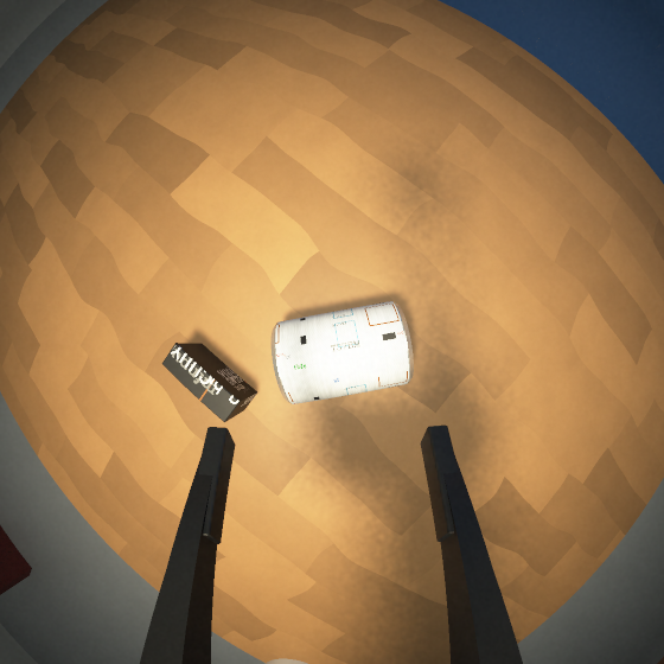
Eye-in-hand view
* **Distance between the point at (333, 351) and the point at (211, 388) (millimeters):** 113
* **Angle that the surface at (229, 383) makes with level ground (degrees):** 89
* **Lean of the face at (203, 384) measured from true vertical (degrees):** 90
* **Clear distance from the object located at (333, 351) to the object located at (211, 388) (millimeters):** 38
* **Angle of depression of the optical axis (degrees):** 86
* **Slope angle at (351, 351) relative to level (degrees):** 1
